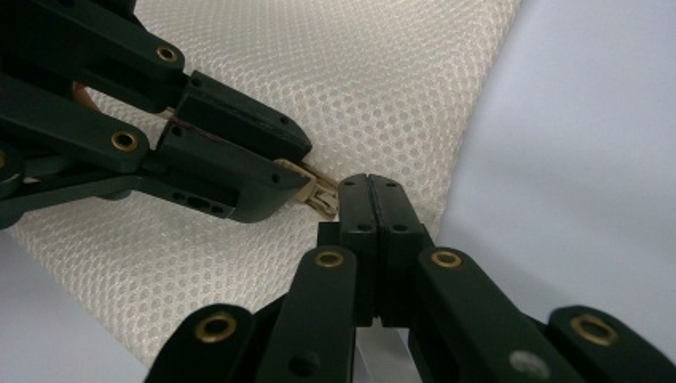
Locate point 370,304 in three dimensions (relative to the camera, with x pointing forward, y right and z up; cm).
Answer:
(7.7, 0.8, -2.5)

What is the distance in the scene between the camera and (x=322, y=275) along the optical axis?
0.065 metres

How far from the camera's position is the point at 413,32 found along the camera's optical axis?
148mm

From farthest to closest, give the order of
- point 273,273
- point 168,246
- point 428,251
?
1. point 168,246
2. point 273,273
3. point 428,251

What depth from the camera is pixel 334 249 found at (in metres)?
0.073

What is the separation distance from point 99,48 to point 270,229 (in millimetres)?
70

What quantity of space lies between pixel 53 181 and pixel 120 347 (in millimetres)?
79

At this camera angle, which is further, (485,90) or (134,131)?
(485,90)

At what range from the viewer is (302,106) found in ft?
0.433

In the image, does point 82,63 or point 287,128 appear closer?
point 82,63

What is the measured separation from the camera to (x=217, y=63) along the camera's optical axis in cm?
14.4

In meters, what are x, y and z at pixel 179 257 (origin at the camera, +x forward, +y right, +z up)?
(0.127, -0.058, -0.024)

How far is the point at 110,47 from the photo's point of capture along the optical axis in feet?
0.297

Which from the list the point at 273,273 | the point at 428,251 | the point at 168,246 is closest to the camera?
the point at 428,251

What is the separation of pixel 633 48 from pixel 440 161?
0.309 feet

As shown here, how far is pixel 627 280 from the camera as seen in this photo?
4.34 inches

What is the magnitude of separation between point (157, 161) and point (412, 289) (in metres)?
0.075

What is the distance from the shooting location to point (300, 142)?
0.394 feet

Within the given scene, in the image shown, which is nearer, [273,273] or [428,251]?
[428,251]

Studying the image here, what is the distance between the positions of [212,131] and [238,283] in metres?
0.048

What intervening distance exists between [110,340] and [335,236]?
0.108m

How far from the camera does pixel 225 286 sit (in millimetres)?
110

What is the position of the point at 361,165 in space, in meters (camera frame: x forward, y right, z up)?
(0.119, 0.008, 0.009)
